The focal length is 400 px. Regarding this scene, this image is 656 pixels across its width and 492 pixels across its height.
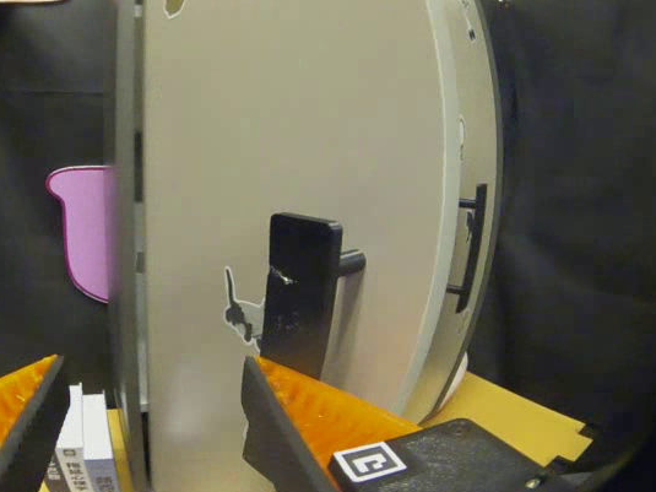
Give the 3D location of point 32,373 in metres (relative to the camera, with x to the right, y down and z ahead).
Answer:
(-0.091, 0.054, 0.098)

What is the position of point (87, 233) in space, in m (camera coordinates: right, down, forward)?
(-0.408, -0.016, 0.582)

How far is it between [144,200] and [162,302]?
0.098m

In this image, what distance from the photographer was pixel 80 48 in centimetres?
47.6

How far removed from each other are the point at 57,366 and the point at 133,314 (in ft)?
0.730

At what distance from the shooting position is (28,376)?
9.6 centimetres

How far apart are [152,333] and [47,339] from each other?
463 millimetres

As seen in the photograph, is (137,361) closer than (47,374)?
No

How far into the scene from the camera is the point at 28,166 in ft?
1.599

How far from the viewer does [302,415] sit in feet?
0.367

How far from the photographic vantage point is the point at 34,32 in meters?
0.417

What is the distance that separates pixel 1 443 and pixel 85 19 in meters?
0.711

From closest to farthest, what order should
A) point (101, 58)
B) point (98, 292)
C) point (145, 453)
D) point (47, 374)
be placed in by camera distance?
point (47, 374) < point (145, 453) < point (101, 58) < point (98, 292)

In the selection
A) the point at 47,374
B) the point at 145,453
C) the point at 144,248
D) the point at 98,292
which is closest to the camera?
the point at 47,374

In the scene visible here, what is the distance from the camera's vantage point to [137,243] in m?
0.302

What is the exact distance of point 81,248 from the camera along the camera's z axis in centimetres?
58.4

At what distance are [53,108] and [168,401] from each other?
0.546 m

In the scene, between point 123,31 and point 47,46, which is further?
point 47,46

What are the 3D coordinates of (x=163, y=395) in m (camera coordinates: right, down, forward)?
(-0.138, 0.166, 0.326)

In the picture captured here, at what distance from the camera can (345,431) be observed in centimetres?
10.4

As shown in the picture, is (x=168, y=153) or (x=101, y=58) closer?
(x=168, y=153)

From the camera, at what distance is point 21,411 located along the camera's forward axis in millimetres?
78

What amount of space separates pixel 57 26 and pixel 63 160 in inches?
10.86
